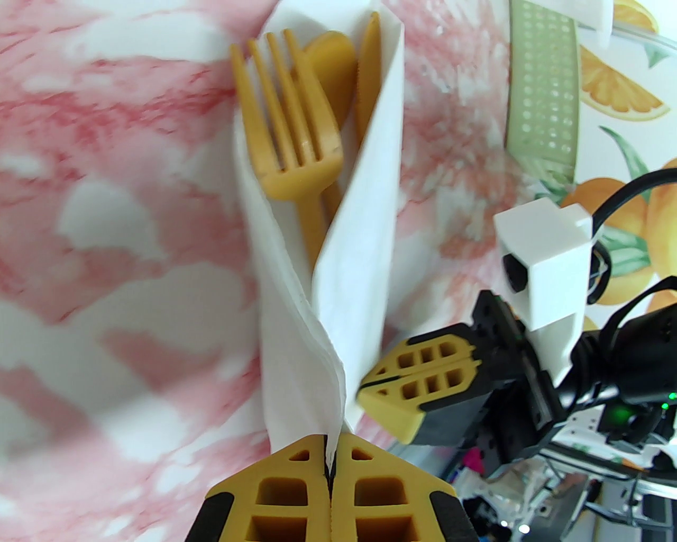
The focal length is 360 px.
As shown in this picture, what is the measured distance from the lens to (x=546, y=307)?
0.126 m

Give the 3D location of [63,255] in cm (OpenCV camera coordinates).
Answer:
(-6.3, -0.4, 6.6)

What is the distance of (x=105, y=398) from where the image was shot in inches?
3.27

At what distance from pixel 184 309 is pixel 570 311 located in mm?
153

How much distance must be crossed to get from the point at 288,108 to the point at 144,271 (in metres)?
0.058

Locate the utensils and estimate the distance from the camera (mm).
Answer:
(296,138), 90 mm

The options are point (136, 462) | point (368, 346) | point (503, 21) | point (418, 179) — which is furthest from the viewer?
point (503, 21)

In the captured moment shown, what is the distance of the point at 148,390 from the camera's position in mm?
95

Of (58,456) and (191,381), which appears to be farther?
(191,381)

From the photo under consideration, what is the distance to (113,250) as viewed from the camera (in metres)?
0.078

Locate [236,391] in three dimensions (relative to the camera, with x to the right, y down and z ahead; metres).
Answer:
(-0.035, 0.045, 0.126)

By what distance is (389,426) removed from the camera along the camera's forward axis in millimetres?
177

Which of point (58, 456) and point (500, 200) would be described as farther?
point (500, 200)

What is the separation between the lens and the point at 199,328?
106 mm

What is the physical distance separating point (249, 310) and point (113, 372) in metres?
0.052

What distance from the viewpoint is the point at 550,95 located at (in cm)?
27.9

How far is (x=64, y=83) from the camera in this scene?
0.053 m

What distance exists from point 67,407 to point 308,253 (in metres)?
0.092
